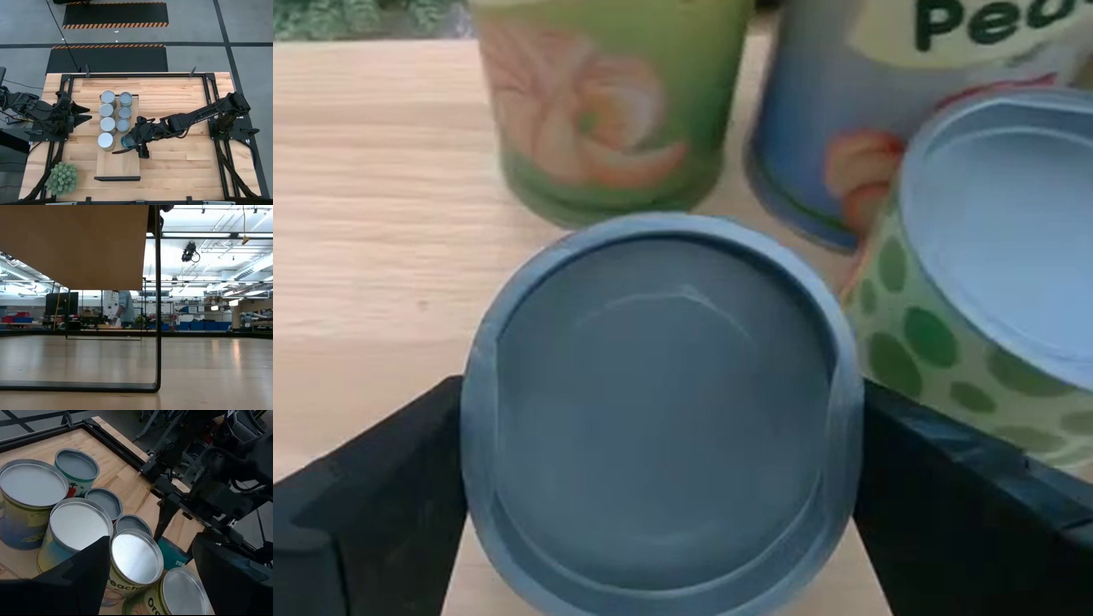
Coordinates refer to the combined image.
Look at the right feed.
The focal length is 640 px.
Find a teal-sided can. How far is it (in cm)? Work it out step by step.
Location: (661, 414)
Edge pixels: (461, 426), (862, 426)
Size in pixels = 862 - 461 = 401 px
True size ≈ 5.8 cm
Distance = focal length × true size / size in pixels = 640 × 5.8 / 401 = 9.3 cm
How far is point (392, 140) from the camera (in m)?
0.202
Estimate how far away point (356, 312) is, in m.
0.170
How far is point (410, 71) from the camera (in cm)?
21.8
